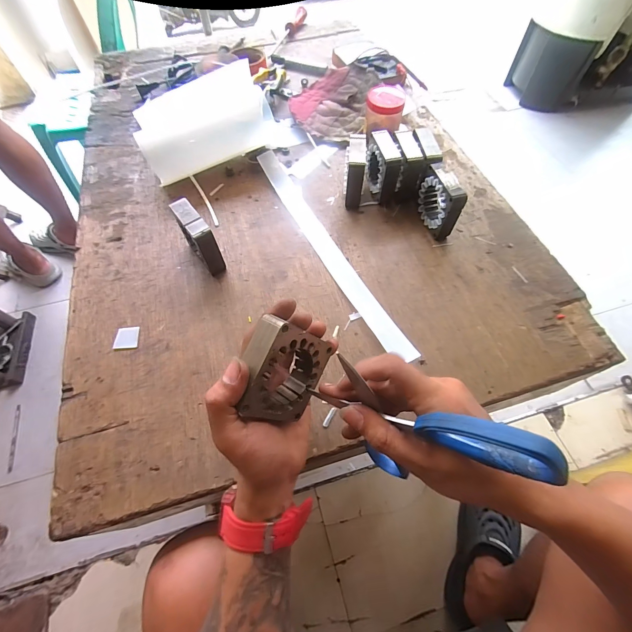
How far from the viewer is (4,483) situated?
91.9cm

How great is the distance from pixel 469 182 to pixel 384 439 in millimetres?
473

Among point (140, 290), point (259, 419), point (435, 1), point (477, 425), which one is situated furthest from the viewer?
point (435, 1)

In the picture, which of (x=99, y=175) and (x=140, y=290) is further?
(x=99, y=175)

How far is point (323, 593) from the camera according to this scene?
0.652 metres

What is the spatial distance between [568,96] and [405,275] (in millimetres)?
2141

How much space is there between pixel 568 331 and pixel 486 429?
12.48 inches

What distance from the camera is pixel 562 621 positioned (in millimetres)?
328

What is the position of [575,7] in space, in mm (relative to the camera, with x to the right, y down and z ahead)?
(1204, -1429, 1481)

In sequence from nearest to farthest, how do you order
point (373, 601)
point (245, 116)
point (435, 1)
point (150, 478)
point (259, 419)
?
point (259, 419) < point (150, 478) < point (245, 116) < point (373, 601) < point (435, 1)

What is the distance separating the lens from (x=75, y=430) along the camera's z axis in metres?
0.339

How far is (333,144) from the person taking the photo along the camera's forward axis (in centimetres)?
56.7

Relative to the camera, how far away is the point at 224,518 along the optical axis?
266 millimetres

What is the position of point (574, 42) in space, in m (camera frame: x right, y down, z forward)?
(1.229, -1.303, 1.518)

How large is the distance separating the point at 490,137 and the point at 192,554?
2218mm

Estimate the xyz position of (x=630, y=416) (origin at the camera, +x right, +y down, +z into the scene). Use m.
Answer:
(0.793, 0.253, 0.810)

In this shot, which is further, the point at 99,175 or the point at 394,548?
the point at 394,548

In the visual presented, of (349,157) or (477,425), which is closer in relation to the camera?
(477,425)

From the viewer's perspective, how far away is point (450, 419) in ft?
0.597

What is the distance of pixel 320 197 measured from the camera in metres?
0.507

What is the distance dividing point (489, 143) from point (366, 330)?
1929 millimetres

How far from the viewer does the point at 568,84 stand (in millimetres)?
1679

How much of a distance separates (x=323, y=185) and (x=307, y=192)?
0.101 feet
